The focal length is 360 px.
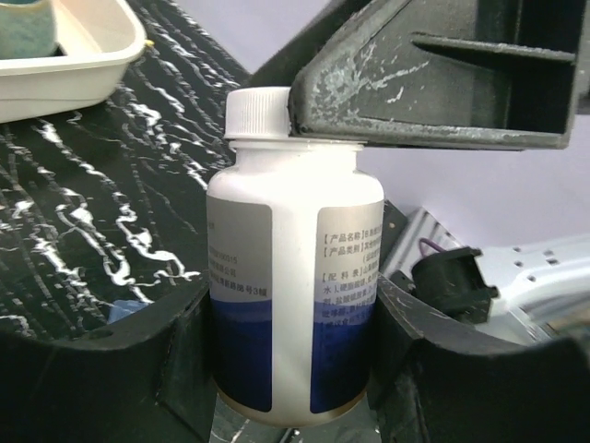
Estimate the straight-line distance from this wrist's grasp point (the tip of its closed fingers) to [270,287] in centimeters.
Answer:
6.2

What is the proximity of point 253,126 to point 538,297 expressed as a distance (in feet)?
1.283

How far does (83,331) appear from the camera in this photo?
298 millimetres

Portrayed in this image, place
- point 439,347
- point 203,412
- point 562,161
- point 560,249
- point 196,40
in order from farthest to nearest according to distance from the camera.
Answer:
point 196,40 → point 562,161 → point 560,249 → point 203,412 → point 439,347

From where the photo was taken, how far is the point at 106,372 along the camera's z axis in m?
0.052

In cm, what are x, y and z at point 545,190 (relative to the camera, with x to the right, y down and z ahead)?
(42.1, -5.8, 60.2)

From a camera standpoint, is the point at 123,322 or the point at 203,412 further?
the point at 203,412

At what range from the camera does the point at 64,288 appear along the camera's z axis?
0.309m

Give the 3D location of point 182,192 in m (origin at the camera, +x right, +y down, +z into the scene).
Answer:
(-0.138, -0.039, 0.433)

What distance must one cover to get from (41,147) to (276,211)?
0.398 m

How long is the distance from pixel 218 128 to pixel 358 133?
485 mm

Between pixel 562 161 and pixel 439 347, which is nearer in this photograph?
pixel 439 347

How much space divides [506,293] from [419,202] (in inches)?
14.85

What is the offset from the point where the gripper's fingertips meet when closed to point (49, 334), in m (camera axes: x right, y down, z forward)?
(-0.196, 0.068, 0.135)

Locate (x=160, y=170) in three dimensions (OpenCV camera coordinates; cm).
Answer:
(-16.5, -6.6, 43.5)

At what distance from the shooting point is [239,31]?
0.707 m

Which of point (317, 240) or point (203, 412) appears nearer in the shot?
point (317, 240)

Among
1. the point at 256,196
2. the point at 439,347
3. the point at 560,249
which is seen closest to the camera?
the point at 439,347

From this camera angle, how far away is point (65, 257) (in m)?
0.324

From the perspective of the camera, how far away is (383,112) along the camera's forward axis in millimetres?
83

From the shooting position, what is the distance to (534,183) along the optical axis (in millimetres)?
603

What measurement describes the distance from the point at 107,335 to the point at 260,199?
0.043 meters

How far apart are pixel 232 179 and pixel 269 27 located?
2.255 feet

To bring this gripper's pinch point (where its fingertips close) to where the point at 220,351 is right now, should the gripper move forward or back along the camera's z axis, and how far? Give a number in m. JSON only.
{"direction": "back", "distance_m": 0.048}

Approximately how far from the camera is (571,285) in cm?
34.9

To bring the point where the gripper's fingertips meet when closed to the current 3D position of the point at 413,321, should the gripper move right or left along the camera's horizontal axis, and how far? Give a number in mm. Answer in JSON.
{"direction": "right", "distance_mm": 30}

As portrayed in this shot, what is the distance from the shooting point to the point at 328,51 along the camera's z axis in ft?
0.247
